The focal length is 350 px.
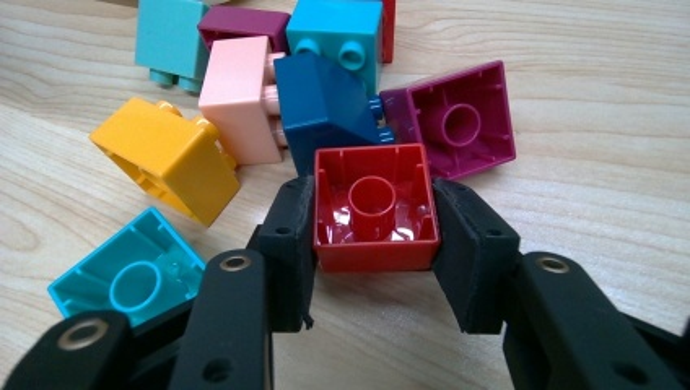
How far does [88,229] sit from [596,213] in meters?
0.171

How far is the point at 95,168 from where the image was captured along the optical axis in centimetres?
13.8

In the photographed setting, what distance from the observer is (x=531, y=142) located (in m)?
0.128

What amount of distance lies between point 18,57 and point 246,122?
0.519ft

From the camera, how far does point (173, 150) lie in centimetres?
9.7

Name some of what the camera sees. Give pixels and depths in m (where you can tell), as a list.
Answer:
- yellow brick (168, 153): 0.097 m
- red brick (375, 208)

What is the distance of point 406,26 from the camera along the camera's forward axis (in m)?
0.167

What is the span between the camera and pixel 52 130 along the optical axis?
15.1 centimetres

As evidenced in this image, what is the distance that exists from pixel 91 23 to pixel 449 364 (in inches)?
9.31

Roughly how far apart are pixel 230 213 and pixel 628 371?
0.359 ft

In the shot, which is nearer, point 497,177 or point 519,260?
point 519,260

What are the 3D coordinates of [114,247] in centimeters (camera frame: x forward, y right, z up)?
(9.4, -6.1, -1.4)

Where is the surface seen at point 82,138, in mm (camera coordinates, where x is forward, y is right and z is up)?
(147, -109, 24)

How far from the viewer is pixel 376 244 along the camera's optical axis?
0.265 ft

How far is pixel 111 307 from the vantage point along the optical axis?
10.1 cm

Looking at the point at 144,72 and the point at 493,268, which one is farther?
the point at 144,72

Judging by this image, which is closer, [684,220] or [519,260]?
[519,260]

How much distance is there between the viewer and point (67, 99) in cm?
16.0
